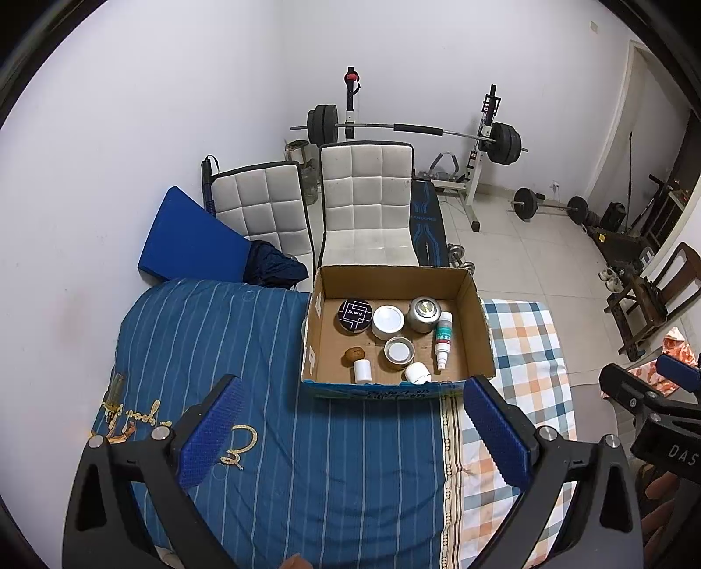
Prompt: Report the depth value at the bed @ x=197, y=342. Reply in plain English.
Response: 54.4 centimeters from the camera.

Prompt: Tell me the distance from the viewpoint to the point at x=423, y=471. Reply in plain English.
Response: Its depth is about 40.4 centimeters.

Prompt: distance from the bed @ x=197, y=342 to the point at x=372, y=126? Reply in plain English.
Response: Around 165.7 centimeters, point to point.

